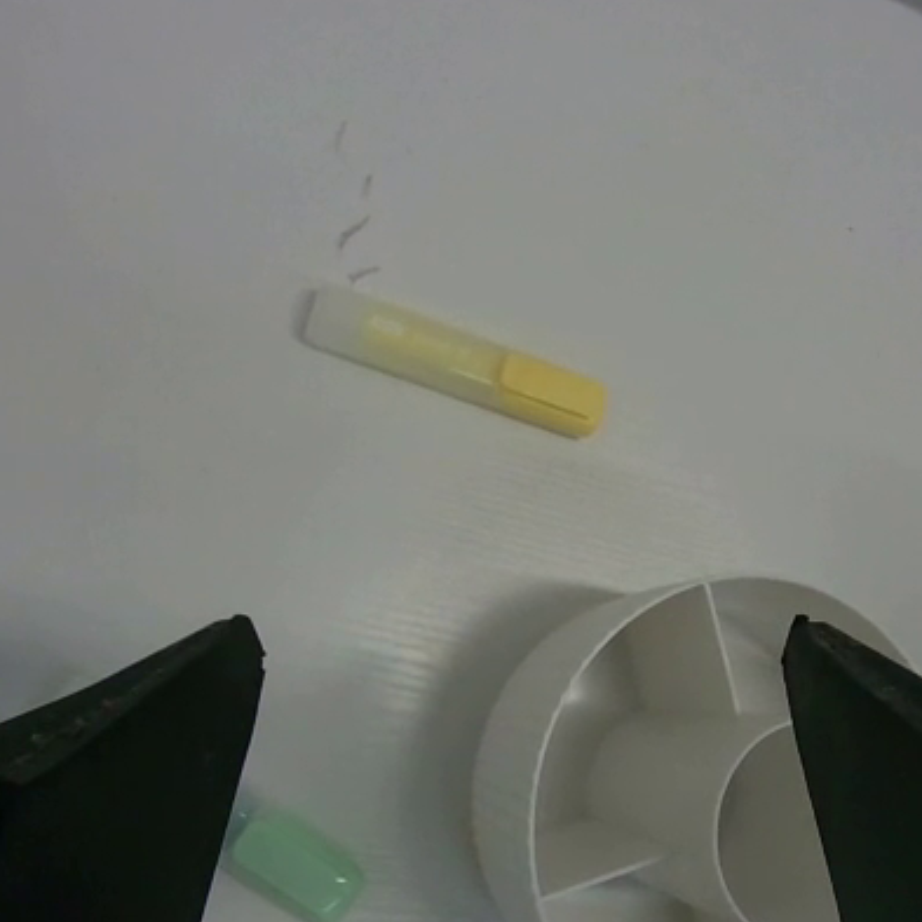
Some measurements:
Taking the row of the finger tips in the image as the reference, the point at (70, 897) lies below it.
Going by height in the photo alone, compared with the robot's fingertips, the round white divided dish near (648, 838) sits lower.
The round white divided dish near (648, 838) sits 15.2 centimeters from the gripper's fingertips.
